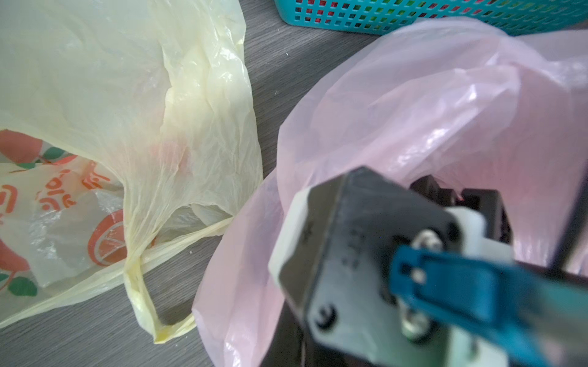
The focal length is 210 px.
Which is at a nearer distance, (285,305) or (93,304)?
(285,305)

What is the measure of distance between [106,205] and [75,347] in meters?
0.129

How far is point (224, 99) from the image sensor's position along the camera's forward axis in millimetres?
183

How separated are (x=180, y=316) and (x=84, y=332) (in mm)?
84

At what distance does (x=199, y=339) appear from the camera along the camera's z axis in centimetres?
20.0

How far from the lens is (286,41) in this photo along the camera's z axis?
0.222 metres

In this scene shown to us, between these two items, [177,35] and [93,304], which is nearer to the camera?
[177,35]

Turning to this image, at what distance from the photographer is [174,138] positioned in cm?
18.1

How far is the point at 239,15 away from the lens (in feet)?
0.580

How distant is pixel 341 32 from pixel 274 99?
10.5 cm

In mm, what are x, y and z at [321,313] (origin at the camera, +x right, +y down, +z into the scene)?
(5, 28, 45)

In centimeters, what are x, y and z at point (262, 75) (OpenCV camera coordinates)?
(-3.7, -10.1, 21.8)

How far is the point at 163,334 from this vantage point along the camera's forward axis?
0.618ft

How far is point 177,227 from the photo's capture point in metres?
0.200

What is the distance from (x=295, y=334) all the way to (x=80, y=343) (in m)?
0.256

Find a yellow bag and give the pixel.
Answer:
(111,95)

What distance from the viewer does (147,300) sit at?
0.179 metres
